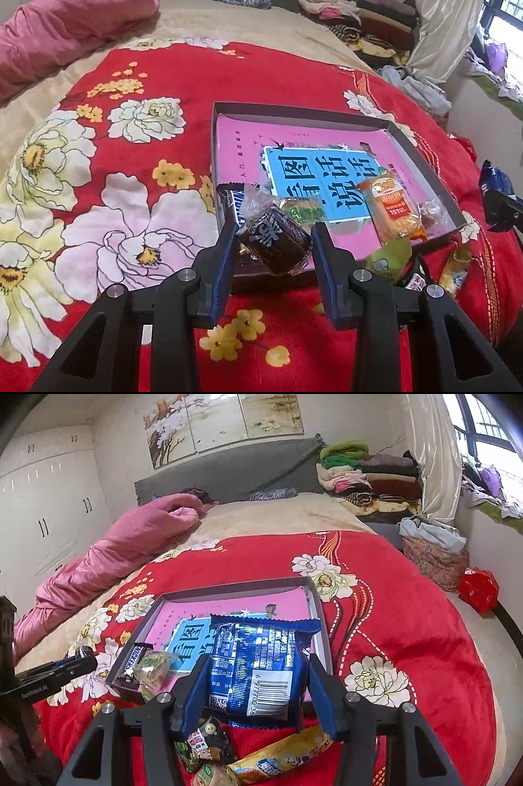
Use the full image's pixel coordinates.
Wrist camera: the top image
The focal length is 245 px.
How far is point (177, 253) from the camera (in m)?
0.179
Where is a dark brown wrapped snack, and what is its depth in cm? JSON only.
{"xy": [276, 241], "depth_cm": 10.6}
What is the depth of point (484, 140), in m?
1.247
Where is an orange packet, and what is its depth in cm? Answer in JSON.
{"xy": [393, 211], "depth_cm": 23.0}
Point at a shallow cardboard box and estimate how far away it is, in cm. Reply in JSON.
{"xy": [409, 156], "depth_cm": 35.6}
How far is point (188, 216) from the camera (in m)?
0.206
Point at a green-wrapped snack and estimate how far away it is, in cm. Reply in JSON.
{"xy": [304, 208], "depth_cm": 20.8}
